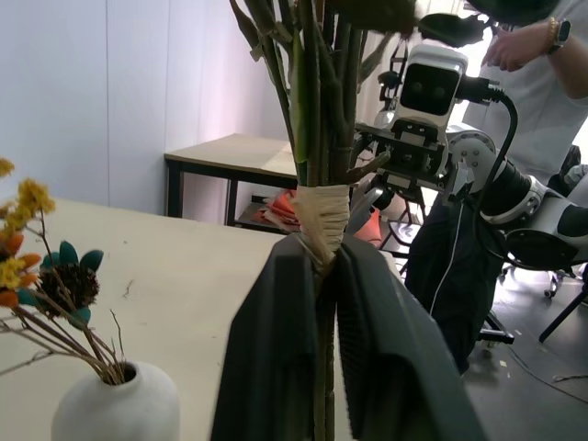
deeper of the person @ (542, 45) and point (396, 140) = person @ (542, 45)
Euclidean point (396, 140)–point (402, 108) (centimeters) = 2.4
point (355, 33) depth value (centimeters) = 8.4
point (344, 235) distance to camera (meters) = 0.095
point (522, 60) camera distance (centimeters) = 88.2
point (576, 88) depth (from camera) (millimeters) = 903
